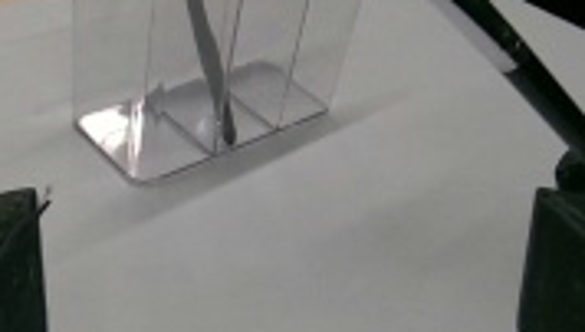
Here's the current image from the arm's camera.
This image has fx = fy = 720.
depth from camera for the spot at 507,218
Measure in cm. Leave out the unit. 34.3
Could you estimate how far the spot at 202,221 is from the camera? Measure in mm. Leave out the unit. 299
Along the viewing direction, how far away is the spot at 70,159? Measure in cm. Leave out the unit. 31.4
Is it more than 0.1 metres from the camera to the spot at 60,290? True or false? True
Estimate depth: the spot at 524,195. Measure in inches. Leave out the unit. 14.2
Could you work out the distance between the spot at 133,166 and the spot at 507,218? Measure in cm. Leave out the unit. 17.4
